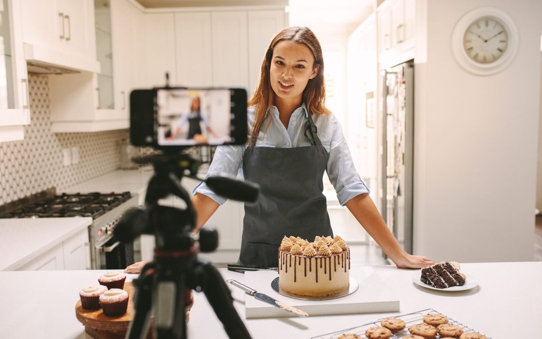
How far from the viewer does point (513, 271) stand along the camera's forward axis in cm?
136

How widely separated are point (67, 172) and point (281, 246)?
2.61m

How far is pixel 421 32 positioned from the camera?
9.98 ft

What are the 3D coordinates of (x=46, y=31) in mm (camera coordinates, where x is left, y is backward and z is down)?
(1146, -2389, -705)

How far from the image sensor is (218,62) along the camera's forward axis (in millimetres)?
4184

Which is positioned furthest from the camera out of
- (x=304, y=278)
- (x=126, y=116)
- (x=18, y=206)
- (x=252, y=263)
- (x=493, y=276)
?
(x=126, y=116)

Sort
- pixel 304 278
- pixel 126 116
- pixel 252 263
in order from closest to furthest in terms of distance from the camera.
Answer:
pixel 304 278, pixel 252 263, pixel 126 116

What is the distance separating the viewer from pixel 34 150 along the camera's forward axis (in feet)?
9.41

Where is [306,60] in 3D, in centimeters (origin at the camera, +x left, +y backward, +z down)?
(-12, -156, -36)

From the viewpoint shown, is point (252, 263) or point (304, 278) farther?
point (252, 263)

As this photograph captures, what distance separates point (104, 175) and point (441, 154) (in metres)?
2.70

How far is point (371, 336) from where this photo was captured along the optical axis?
2.95ft

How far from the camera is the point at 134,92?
22.4 inches

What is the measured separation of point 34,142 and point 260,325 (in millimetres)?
2391

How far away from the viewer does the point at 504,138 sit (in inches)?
117

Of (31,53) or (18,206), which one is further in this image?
(18,206)

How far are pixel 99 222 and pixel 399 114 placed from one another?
2.18 m

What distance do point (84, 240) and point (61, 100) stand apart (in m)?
1.17

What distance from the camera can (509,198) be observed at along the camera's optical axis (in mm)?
3012

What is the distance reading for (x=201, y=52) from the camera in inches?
165

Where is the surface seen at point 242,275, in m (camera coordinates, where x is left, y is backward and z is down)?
(0.08, -1.32, 0.30)

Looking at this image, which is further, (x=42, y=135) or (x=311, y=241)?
(x=42, y=135)

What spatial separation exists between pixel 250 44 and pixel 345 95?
2.68 m
